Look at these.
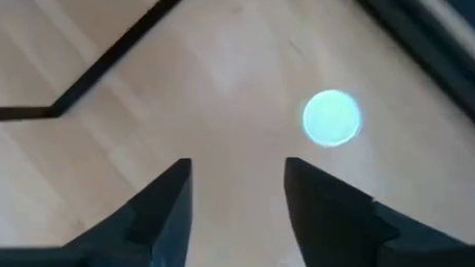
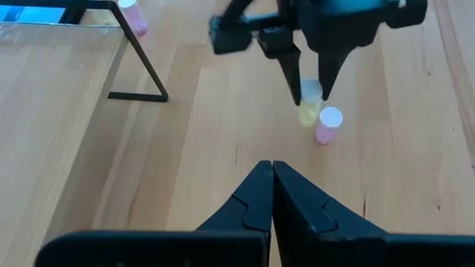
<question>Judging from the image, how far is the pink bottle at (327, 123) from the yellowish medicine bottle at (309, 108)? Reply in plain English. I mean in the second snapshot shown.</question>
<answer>Approximately 33 mm.</answer>
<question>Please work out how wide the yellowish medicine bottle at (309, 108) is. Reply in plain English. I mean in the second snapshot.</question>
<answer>That'd be about 26 mm.</answer>
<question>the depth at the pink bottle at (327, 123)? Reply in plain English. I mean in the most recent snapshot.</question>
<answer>The pink bottle at (327, 123) sits about 334 mm away.</answer>
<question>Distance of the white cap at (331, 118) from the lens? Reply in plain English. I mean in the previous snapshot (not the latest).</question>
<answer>Maybe 225 mm.</answer>
